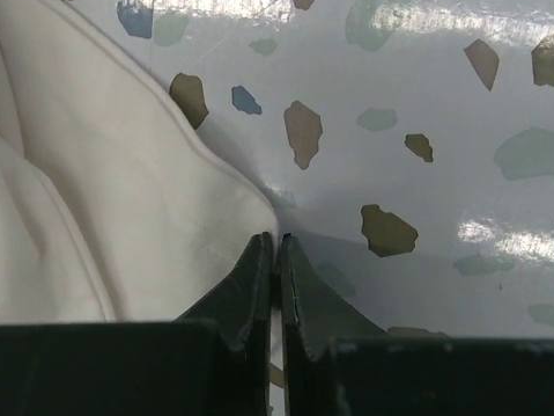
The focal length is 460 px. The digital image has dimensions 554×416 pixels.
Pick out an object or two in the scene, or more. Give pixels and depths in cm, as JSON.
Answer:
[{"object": "white cloth", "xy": [76, 187], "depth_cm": 16.6}]

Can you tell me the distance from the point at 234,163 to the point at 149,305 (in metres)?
0.065

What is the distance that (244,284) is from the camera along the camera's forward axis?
100 millimetres

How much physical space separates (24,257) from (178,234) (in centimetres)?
5.2

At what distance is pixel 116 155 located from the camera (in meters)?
0.160

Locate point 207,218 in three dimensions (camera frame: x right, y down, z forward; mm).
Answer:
(-23, 3, 154)

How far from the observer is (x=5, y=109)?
162mm

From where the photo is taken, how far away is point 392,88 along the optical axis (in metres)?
0.131

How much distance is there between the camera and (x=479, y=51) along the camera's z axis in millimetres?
121

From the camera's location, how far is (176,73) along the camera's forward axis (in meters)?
0.149

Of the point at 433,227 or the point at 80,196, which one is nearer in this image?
the point at 433,227

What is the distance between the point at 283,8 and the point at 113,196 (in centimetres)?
8.8

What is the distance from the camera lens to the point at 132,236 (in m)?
0.167

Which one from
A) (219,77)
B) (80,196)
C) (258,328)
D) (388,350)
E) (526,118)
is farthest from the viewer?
(80,196)

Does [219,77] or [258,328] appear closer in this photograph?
[258,328]

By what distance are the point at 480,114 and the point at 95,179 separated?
130 mm

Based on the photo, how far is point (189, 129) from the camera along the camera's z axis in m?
0.148

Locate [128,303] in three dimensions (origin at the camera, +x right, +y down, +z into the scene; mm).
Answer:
(-56, 36, 174)
